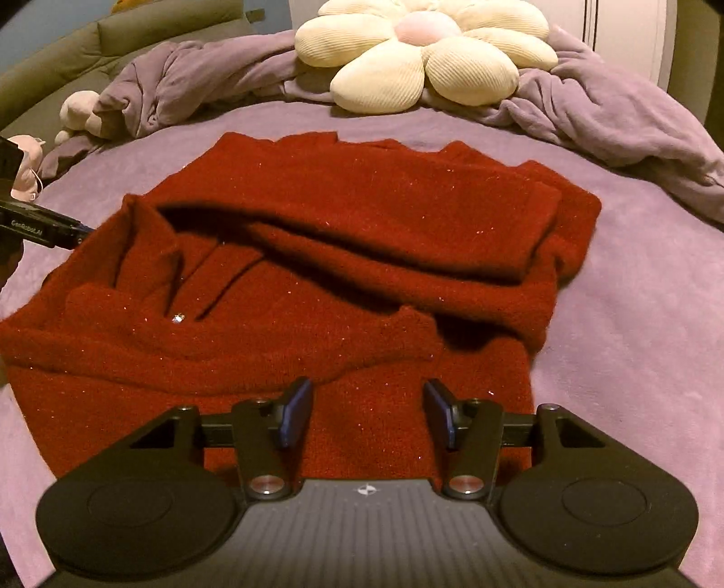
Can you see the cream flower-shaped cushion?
Yes.

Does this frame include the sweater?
Yes.

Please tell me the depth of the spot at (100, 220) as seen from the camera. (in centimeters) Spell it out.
Thirty-nine centimetres.

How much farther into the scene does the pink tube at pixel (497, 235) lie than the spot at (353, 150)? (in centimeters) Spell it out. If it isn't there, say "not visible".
not visible

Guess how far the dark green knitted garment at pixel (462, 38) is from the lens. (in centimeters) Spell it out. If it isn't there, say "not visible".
not visible

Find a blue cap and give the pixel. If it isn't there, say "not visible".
not visible

